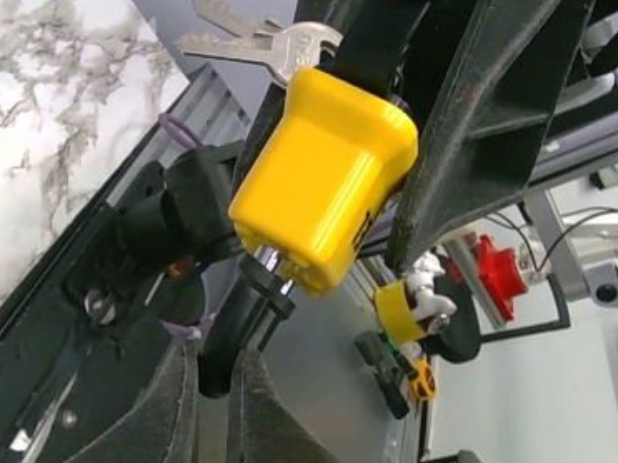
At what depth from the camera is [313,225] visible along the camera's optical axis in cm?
12.7

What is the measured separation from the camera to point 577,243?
2.671 ft

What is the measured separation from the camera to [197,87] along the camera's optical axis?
30.53 inches

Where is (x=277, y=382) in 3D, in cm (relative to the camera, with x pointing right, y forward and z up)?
(-3.5, 70.6, -16.5)

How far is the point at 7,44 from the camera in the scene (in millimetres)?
543

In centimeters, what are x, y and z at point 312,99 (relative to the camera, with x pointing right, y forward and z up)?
(0.0, 13.3, 2.6)

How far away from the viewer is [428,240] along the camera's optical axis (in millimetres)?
150

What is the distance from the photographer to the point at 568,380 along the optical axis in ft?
8.72

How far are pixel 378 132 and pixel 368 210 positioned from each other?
0.02 meters

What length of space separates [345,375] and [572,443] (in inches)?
76.26

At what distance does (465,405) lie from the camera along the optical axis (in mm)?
2862

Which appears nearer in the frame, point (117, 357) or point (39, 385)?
point (39, 385)

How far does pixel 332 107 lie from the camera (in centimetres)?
13.1

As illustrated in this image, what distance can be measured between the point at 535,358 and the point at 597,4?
9.140 feet

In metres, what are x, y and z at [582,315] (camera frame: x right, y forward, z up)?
(1.166, 2.882, -0.365)

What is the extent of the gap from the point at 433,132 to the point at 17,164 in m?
0.45

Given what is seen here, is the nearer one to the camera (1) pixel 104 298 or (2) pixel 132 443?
(2) pixel 132 443

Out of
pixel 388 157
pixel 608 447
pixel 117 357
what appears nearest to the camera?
pixel 388 157

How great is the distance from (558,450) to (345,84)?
262.7 cm

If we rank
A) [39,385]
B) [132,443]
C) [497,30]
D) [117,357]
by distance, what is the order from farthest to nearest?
[117,357], [39,385], [497,30], [132,443]

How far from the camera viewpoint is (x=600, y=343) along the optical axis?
2.71 metres

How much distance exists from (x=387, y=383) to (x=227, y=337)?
2.628 feet

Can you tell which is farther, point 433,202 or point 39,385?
point 39,385
